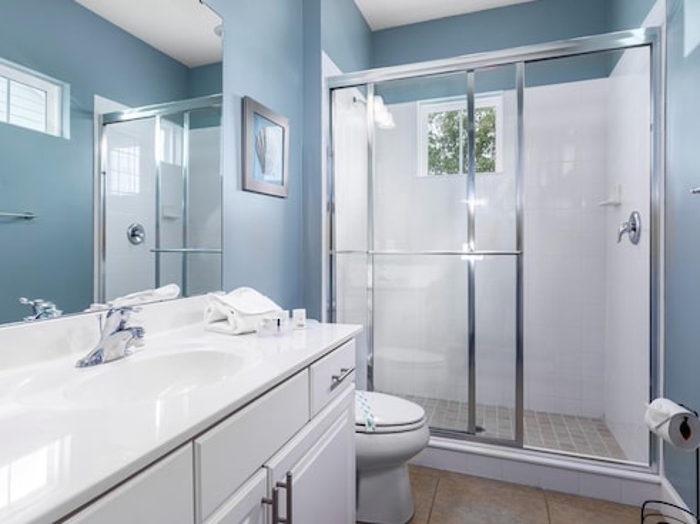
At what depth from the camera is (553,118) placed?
8.81 feet

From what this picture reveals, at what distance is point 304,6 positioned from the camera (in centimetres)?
237

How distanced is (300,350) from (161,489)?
0.59 metres

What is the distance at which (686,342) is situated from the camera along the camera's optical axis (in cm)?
180

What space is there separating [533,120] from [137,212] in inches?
91.5

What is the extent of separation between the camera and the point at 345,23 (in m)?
2.77

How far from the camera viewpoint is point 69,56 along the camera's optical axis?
103 cm

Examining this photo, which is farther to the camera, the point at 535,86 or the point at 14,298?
the point at 535,86

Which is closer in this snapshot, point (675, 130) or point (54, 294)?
point (54, 294)

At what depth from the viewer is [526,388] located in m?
2.74

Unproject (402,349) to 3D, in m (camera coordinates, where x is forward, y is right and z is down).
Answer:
(2.78, 0.32, 0.55)

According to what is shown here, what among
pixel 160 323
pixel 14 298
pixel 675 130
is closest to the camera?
pixel 14 298

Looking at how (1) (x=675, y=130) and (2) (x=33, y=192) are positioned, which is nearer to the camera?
(2) (x=33, y=192)

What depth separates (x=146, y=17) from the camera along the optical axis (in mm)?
1288

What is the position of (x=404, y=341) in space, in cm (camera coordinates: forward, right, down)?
(279, 33, 50)

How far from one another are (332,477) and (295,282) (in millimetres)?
1146

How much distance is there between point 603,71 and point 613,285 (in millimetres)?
1211

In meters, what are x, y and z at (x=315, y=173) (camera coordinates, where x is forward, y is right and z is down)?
(2.37, -0.19, -0.49)

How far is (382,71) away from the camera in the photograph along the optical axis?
2.46 meters

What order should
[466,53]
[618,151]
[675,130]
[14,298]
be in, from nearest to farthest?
[14,298], [675,130], [618,151], [466,53]

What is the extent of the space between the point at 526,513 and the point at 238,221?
1.74 metres

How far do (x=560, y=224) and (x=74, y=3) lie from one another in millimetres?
2640

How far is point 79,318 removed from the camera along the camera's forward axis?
3.45 ft
